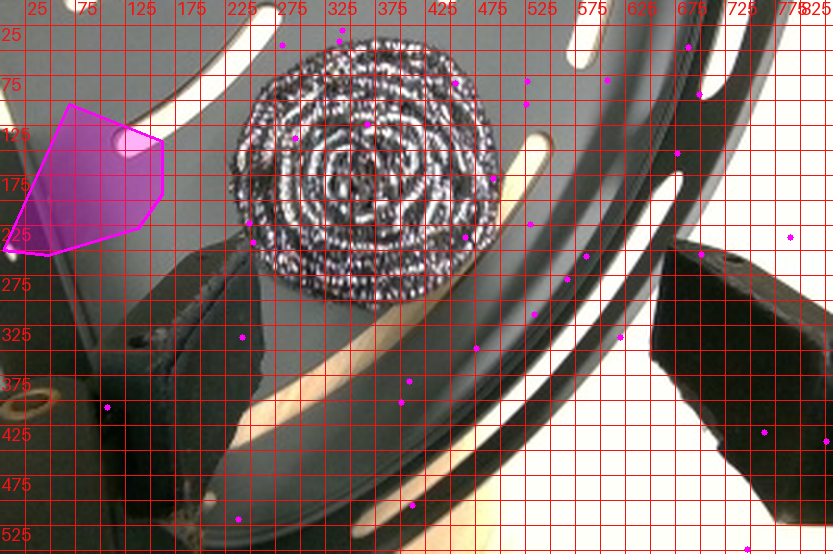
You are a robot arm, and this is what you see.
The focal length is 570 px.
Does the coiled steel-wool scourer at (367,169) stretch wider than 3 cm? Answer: Yes.
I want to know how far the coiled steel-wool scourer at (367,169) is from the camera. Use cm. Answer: 11.3
